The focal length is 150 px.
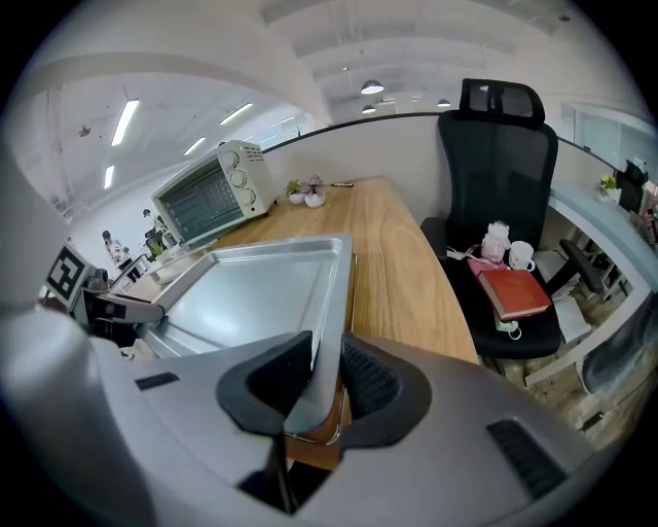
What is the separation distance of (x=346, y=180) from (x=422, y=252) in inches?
22.84

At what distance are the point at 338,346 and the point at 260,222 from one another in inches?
18.86

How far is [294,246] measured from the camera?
8.26 inches

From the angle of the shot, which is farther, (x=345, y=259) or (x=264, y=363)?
(x=345, y=259)

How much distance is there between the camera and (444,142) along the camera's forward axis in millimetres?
439

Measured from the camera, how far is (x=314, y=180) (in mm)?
406

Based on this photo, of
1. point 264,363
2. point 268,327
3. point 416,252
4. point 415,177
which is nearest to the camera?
point 264,363

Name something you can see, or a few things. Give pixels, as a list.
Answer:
- wire rack (334, 440)

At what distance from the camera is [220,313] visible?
0.512ft

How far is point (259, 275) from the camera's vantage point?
19.7 centimetres

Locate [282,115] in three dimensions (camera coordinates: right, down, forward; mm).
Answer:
(-1376, -4159, 3518)

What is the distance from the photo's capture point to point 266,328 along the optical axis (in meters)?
0.137

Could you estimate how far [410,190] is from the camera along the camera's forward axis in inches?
24.56

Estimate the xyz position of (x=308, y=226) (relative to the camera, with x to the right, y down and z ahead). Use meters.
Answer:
(-0.045, -0.068, 0.348)

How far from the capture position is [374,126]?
0.498 meters

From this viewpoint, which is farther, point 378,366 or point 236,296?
point 236,296

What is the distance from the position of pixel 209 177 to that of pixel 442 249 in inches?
37.36

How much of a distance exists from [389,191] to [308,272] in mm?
376
